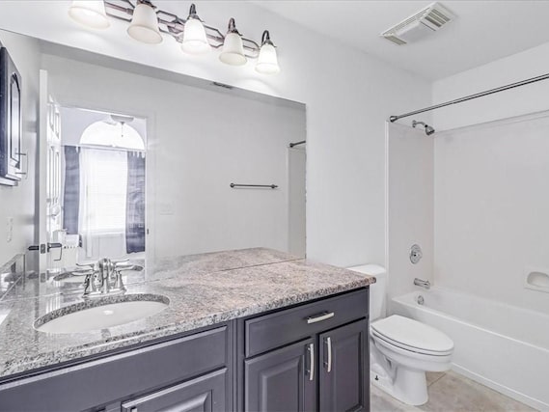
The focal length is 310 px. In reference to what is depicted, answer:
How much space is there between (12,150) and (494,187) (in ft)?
10.1

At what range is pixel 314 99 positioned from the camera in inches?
81.1

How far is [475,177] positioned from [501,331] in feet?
4.16

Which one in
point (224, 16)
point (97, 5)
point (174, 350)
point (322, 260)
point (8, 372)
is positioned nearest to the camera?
point (8, 372)

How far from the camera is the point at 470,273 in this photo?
2.66m

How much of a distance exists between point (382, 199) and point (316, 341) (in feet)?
4.93

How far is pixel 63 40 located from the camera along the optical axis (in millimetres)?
1310

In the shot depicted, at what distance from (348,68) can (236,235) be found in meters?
1.49

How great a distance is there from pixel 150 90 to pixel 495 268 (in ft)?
9.31

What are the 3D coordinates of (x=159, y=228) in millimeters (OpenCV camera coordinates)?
(-554, 107, 1517)

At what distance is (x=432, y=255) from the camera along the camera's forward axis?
2899 mm

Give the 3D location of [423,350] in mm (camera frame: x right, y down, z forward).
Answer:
(838, 814, 1716)

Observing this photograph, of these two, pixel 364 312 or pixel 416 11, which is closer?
pixel 364 312

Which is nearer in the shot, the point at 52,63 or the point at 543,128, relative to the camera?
the point at 52,63

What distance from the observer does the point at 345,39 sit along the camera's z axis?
215cm

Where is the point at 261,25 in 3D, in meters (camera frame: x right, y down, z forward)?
(-0.07, -1.06, 1.82)

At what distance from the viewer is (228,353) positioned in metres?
1.07

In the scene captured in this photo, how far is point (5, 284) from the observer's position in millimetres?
1151

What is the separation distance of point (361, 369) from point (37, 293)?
4.70ft

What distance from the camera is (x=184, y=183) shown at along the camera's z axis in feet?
5.20

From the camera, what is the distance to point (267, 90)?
6.07ft

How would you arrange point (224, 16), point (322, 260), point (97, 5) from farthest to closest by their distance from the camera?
1. point (322, 260)
2. point (224, 16)
3. point (97, 5)
